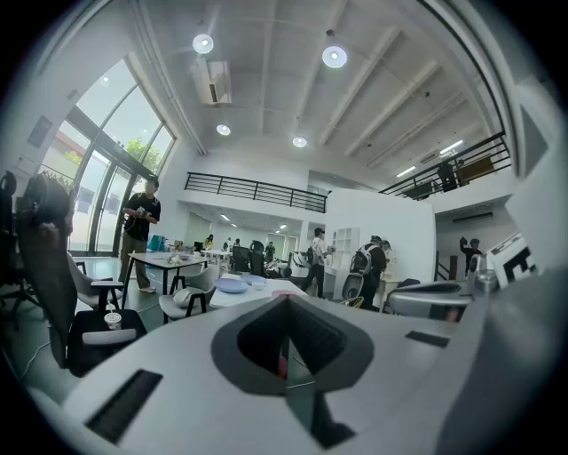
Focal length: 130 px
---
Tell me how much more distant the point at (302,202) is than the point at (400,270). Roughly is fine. 3.5 m.
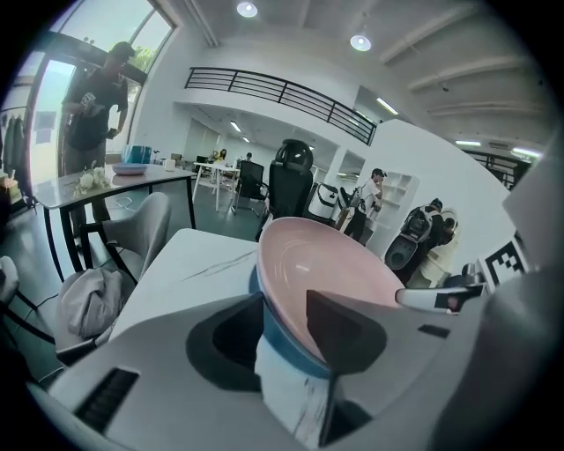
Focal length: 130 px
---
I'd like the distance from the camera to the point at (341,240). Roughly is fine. 0.2 m.
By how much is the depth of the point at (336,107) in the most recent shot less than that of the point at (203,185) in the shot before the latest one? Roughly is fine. 1.9 m.
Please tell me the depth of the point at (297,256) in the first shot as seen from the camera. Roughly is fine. 4.3 m.
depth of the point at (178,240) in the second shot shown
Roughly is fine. 0.2 m.
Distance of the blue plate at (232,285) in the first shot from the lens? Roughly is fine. 0.9 m.
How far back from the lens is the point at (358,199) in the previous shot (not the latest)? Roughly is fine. 3.5 m.
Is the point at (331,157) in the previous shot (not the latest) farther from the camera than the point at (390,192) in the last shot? Yes.
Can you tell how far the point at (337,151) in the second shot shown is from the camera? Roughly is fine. 3.4 m.
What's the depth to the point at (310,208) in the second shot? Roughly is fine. 3.4 m.
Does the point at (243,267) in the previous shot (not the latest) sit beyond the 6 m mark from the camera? No.
